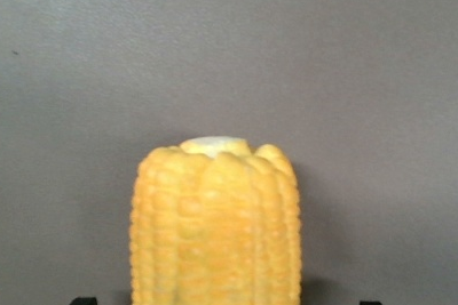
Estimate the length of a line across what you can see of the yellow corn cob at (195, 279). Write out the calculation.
Actual size: about 4.8 cm
Edge pixels: (132, 279), (299, 279)
Size in pixels = 299 - 132 = 167 px
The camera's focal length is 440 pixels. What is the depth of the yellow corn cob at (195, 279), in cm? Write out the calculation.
Distance from the camera = focal length * actual size / size in pixels = 440 * 4.8 / 167 = 12.6 cm
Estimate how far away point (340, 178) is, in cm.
15.9
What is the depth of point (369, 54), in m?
0.16
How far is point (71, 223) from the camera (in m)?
0.16
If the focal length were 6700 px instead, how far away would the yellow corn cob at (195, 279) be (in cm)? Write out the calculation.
Distance from the camera = focal length * actual size / size in pixels = 6700 * 4.8 / 167 = 192.6 cm
